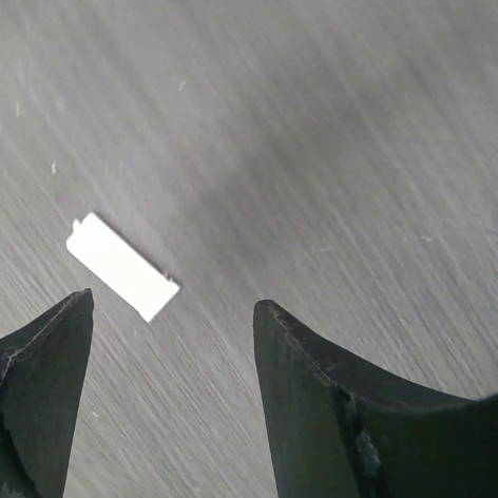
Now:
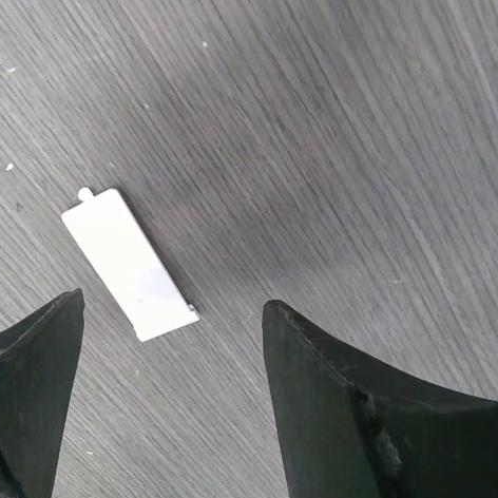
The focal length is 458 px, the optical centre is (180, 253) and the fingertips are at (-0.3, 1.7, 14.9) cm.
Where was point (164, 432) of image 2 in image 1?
[155, 389]
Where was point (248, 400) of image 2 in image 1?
[222, 357]
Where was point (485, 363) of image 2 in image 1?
[403, 319]
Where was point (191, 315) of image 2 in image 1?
[174, 287]
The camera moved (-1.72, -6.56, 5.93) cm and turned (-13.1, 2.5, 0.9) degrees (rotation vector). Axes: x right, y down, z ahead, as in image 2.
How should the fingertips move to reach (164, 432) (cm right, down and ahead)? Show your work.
Match in image 1: (155, 389)
Lens distortion: small
With the camera's turn undone = (155, 389) rotated by (13.1, -2.5, -0.9) degrees = (137, 281)
Disparity in y = 281 - 432 = -151 px
Pixels from centre = 281 - 253 = 28 px
Depth = (focal length · move down - pixels from centre · move ahead) / disparity = (458 · (-6.56) - 28 · 5.93) / (-151) = (-3004.48 - 166.04) / (-151) = -3170.52 / (-151) = 21.0 cm
Right of the camera = (x - centre x) · depth / focal length = (164 - 180) · 21.0 / 458 = -0.7 cm
Down from the camera = (y - centre y) · depth / focal length = (432 - 253) · 21.0 / 458 = 8.2 cm
From the fingertips = (right, down, depth) - fingertips = (-0.7, 8.2, 21.0) - (-0.3, 1.7, 14.9) = (-0.4, 6.5, 6.1) cm
If I closed now, would that point be between the fingertips? no
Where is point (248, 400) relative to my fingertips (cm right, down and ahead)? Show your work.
Match in image 1: (222, 357)
Lens distortion: small
With the camera's turn undone = (222, 357) rotated by (13.1, -2.5, -0.9) degrees = (202, 250)
Disparity in y = 250 - 400 = -150 px
Pixels from centre = 250 - 253 = -3 px
Depth = (focal length · move down - pixels from centre · move ahead) / disparity = (458 · (-6.56) - (-3) · 5.93) / (-150) = (-3004.48 - (-17.79)) / (-150) = -2986.69 / (-150) = 19.9 cm
Right of the camera = (x - centre x) · depth / focal length = (248 - 180) · 19.9 / 458 = 3.0 cm
Down from the camera = (y - centre y) · depth / focal length = (400 - 253) · 19.9 / 458 = 6.4 cm
From the fingertips = (right, down, depth) - fingertips = (3.0, 6.4, 19.9) - (-0.3, 1.7, 14.9) = (3.3, 4.7, 5.0) cm
If I closed now, would that point be between the fingertips? no
